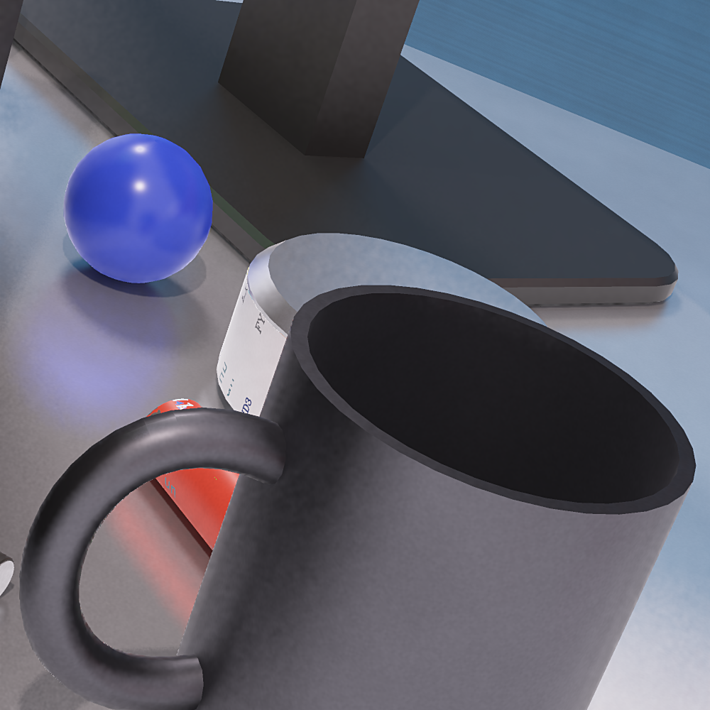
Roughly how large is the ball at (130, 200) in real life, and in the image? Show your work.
Physical size ≈ 3.9 cm
Opposite edges: (85, 155), (191, 261)
Size in pixels = sqrt((191 - 85)^2 + (261 - 155)^2) = 150 px
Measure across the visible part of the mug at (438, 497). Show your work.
Physical size ≈ 10.4 cm
Opposite edges: (46, 497), (685, 497)
Size in pixels = 685 - 46 = 639 px
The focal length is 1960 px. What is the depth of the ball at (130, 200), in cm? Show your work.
Distance from the camera = focal length * physical size / size in pixels = 1960 * 3.9 / 150 = 51.0 cm
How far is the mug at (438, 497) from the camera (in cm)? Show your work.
Distance from the camera = focal length * physical size / size in pixels = 1960 * 10.4 / 639 = 31.9 cm
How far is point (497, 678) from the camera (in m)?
0.32
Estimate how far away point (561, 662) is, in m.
0.32
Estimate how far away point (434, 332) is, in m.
0.37
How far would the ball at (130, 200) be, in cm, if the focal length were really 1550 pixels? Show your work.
Distance from the camera = focal length * physical size / size in pixels = 1550 * 3.9 / 150 = 40.3 cm
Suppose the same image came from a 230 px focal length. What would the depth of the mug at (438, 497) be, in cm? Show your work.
Distance from the camera = focal length * physical size / size in pixels = 230 * 10.4 / 639 = 3.7 cm
